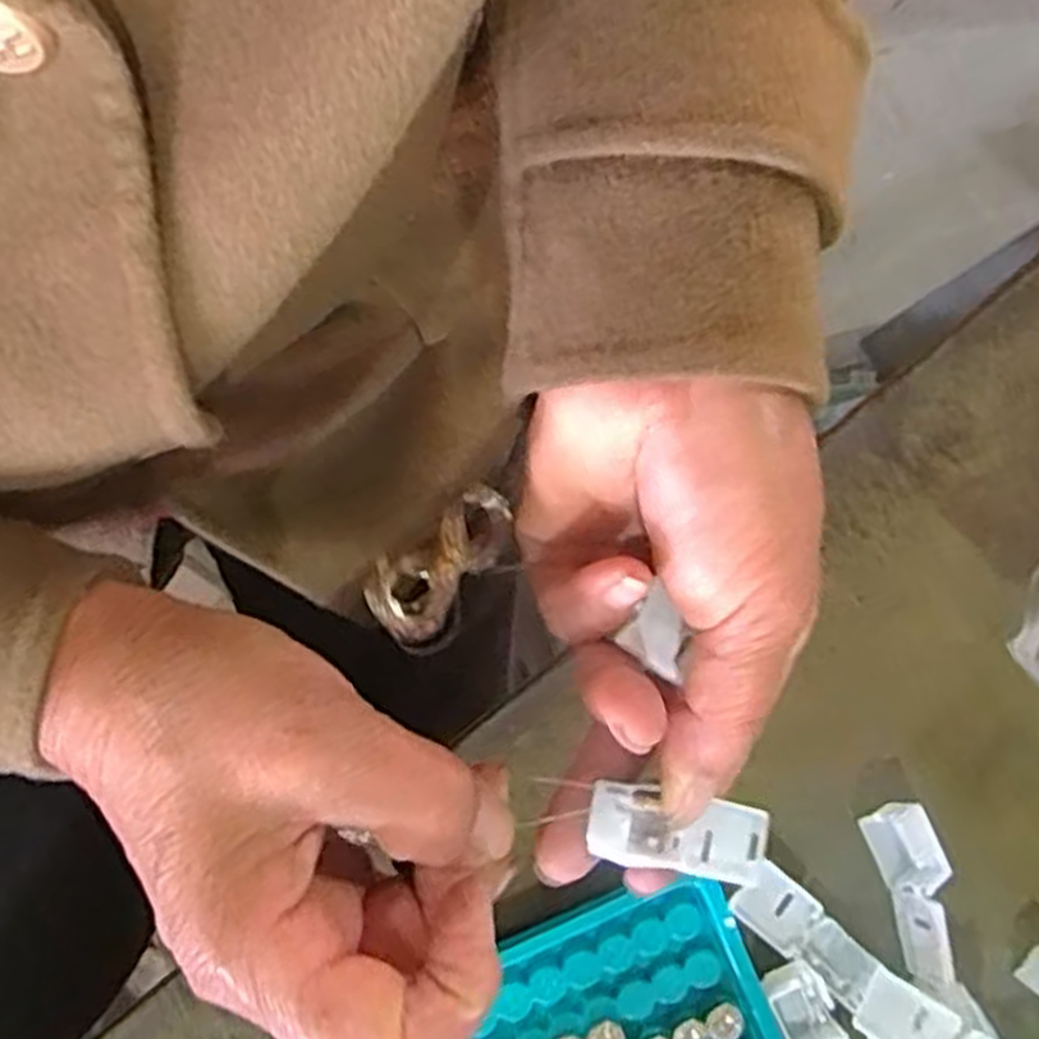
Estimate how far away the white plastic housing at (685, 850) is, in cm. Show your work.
Endpoints: (587, 819), (767, 846)
Physical size ~ 4.4 cm
Size in pixels = sqrt((767 - 587)**2 + (846 - 819)**2) = 182 px
Focal length ~ 1010 px
Depth = focal length * physical size / size in pixels = 1010 * 4.4 / 182 = 24.4 cm
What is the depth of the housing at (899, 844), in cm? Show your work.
Endpoints: (888, 802), (931, 897)
Physical size ~ 3.3 cm
Size in pixels = sqrt((931 - 888)**2 + (897 - 802)**2) = 104 px
Depth = focal length * physical size / size in pixels = 1010 * 3.3 / 104 = 32.0 cm
